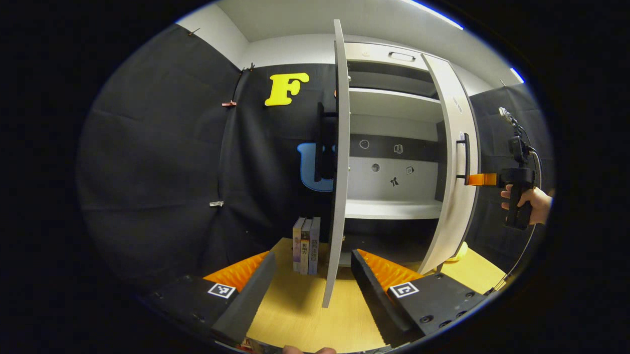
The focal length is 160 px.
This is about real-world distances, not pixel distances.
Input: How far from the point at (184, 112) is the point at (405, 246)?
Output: 1202 millimeters.
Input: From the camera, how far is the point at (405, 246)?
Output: 529 millimeters.
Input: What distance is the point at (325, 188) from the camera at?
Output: 900 millimeters.
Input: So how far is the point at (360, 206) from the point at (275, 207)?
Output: 571 millimeters.
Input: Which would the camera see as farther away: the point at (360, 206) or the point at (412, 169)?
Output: The point at (412, 169).
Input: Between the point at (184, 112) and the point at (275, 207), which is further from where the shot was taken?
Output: The point at (275, 207).
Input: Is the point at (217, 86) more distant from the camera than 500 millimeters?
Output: Yes.
